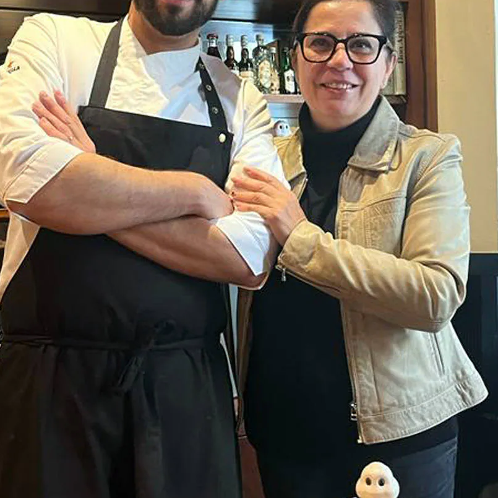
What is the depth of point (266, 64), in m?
2.006
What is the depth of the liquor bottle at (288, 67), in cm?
203.1
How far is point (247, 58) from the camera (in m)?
2.012
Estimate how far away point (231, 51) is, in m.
2.016
